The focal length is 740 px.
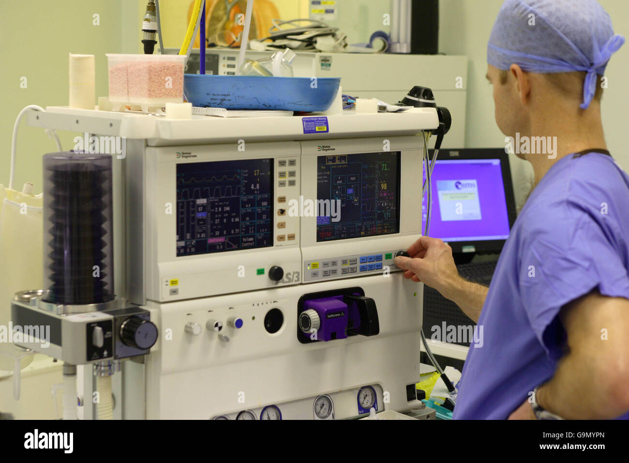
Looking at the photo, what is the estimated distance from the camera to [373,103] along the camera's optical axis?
141cm

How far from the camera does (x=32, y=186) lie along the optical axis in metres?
1.36

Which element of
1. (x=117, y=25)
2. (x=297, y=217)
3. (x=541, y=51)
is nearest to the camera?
(x=541, y=51)

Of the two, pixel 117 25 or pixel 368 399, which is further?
pixel 117 25

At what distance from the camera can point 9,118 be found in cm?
247

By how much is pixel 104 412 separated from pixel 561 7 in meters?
0.94

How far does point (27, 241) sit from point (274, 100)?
50 cm

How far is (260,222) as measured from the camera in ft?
4.17

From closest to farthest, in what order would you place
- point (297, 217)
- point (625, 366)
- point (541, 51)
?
point (625, 366) < point (541, 51) < point (297, 217)

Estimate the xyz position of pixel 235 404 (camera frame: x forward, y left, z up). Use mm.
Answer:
(1271, 136, -298)

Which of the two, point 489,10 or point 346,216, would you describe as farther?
point 489,10

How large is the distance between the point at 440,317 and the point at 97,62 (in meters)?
1.55

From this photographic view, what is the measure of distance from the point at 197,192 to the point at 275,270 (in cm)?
20

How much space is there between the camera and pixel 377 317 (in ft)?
4.49

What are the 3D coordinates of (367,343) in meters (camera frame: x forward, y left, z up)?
(1.44, -0.10, -0.22)

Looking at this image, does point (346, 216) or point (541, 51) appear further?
point (346, 216)

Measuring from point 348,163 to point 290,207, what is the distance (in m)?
0.15

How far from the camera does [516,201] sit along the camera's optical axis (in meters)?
3.18

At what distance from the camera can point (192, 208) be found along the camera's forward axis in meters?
1.19

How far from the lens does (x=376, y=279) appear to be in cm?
143

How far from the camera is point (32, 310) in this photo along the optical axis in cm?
117

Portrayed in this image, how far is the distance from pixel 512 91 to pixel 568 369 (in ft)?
1.48
